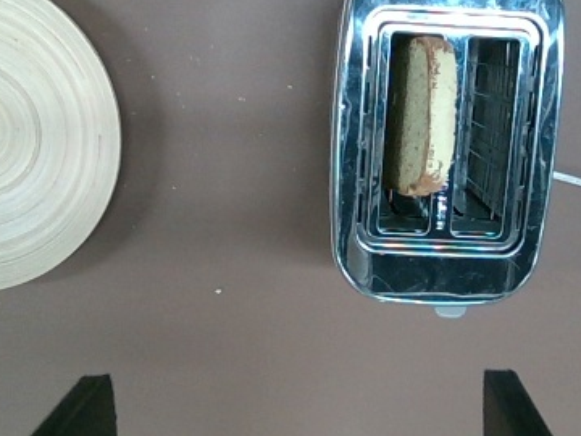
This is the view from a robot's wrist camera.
Input: distance from camera to the toast near x=423, y=113?
Output: 15.2 inches
Input: What distance separates the surface at x=428, y=136 from the camera?
Output: 14.8 inches
Input: Looking at this photo, what's the depth of the toaster near x=451, y=264?
Output: 17.4 inches
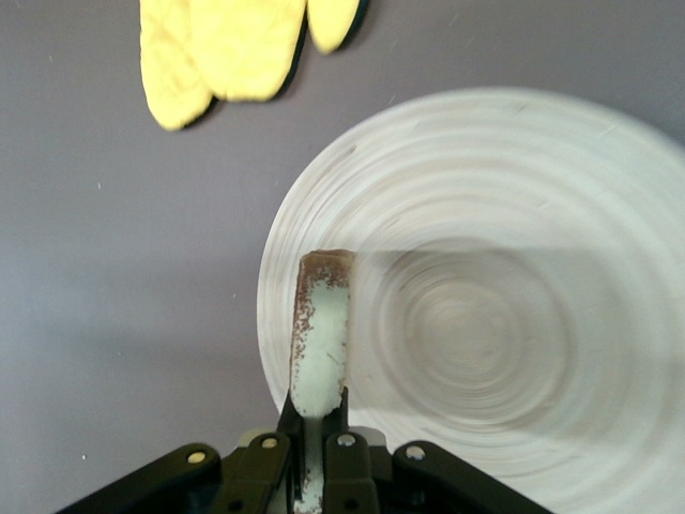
Input: distance from camera to the surface at x=321, y=354?
Output: 5.3 inches
Input: What distance separates the plate near x=502, y=322 from the camera?
Output: 10.5 inches
Input: Looking at this photo, what's the depth of the toast near x=321, y=322?
Output: 5.4 inches
